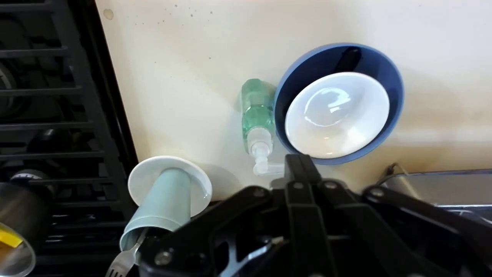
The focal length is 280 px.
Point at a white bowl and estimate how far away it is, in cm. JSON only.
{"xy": [338, 115], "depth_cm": 41.0}
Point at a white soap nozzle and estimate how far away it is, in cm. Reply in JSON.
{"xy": [263, 162], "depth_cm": 30.0}
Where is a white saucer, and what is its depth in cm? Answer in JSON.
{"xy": [143, 176], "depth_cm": 47.0}
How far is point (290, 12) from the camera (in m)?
0.367
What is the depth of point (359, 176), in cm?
51.6
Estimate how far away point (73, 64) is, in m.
0.366
